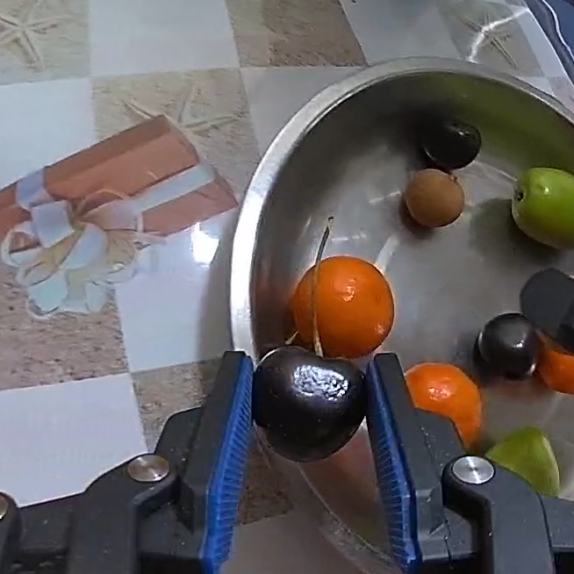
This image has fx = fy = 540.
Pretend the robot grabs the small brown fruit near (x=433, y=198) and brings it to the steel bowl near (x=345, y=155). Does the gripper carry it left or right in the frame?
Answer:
left
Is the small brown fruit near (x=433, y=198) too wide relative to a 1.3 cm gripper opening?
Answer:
yes
